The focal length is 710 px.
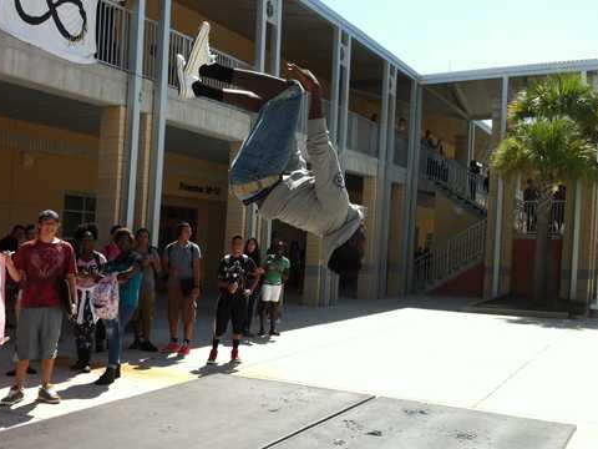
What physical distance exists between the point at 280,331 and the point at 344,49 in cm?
824

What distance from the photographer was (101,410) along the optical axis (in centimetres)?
619

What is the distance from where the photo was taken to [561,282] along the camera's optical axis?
20361mm

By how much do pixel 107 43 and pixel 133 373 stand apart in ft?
18.5

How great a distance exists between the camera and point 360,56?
802 inches

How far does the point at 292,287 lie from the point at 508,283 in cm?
695

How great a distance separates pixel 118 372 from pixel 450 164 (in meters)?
19.0

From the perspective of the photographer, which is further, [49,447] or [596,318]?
[596,318]

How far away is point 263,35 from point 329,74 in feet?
27.8

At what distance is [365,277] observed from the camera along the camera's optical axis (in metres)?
20.2

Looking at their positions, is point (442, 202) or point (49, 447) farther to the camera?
point (442, 202)

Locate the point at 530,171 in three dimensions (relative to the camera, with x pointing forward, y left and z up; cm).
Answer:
(1778, -570, 131)

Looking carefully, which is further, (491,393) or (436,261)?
(436,261)

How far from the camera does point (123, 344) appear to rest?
10.1 meters

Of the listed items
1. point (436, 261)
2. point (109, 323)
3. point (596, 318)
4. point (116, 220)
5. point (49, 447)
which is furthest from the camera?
point (436, 261)

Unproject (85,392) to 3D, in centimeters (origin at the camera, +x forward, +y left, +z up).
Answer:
(704, 214, -168)

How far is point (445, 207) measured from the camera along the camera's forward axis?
23.7m

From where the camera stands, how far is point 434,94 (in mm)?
23735

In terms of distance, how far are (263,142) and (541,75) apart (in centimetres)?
1750

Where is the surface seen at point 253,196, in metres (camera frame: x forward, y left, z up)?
(4.88, 0.31, 0.19)

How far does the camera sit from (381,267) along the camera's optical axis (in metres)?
20.9

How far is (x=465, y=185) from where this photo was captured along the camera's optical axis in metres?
25.1

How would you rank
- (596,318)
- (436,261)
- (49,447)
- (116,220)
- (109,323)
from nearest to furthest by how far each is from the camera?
(49,447) → (109,323) → (116,220) → (596,318) → (436,261)
